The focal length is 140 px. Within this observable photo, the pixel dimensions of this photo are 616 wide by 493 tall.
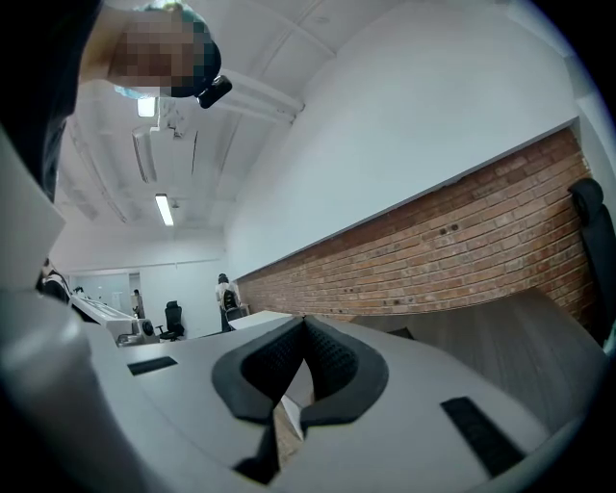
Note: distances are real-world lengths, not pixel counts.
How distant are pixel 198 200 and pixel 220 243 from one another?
4.845 feet

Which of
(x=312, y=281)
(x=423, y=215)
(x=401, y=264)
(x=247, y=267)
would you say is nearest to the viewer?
(x=423, y=215)

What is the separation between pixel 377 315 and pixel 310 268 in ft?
2.458

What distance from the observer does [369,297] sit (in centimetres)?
96.8

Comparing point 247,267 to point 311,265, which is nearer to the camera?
point 311,265

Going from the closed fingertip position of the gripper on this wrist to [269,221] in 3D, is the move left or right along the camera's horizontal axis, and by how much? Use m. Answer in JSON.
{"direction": "left", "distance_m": 0.443}

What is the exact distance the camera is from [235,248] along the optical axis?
3.078 m

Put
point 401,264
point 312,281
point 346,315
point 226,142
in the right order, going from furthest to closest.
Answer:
point 226,142 → point 312,281 → point 346,315 → point 401,264

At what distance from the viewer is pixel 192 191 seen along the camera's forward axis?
7.590 feet

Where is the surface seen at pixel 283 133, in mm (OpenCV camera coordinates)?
(-272, -1289, 1453)

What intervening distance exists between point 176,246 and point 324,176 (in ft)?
13.412

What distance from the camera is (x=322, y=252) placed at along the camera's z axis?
129.3cm

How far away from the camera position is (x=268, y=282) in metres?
2.193

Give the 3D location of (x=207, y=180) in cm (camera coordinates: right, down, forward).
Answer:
(-179.1, -113.8, 220.8)

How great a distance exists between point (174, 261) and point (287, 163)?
3682 millimetres

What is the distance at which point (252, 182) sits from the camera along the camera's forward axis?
2157mm

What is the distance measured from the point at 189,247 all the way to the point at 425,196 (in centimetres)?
457.3

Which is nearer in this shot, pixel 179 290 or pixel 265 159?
pixel 265 159

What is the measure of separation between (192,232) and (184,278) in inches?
50.23

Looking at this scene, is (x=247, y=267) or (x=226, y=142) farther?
(x=247, y=267)

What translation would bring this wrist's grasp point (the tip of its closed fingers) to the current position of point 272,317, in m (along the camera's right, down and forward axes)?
(-0.404, 0.842, 1.526)

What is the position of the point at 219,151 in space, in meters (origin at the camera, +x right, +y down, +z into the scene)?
(-1.283, -1.360, 1.755)

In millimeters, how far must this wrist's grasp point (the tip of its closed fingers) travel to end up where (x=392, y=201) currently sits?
802

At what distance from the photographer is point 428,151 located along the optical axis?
1.686 ft

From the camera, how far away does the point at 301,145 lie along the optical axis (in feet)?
4.012

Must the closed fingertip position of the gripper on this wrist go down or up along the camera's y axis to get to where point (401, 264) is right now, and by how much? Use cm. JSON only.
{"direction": "down", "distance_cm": 7.4}

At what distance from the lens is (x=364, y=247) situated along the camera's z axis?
99.0 centimetres
